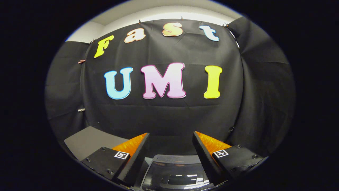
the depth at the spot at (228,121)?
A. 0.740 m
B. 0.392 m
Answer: A. 0.740 m
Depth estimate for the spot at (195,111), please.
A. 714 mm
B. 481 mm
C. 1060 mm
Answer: A. 714 mm
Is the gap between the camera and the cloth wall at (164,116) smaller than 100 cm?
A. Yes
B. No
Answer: A. Yes
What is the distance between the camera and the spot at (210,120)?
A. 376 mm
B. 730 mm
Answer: B. 730 mm
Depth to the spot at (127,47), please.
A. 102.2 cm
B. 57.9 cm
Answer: B. 57.9 cm
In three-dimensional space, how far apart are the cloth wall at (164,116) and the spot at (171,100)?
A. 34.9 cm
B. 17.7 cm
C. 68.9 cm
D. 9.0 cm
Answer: B. 17.7 cm
